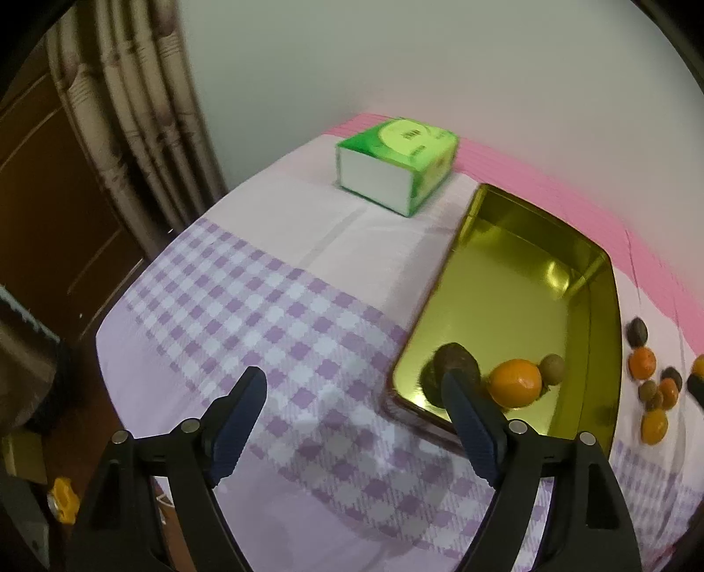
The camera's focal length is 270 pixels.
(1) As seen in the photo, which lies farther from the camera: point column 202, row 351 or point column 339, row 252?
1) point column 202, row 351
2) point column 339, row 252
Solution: 2
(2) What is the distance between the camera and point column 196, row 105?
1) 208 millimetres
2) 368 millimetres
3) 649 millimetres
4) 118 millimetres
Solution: 3
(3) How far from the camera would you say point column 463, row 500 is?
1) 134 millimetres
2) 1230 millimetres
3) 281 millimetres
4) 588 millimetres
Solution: 1
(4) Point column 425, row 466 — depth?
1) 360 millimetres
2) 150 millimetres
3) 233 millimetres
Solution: 2
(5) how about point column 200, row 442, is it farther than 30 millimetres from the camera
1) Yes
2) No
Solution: 1
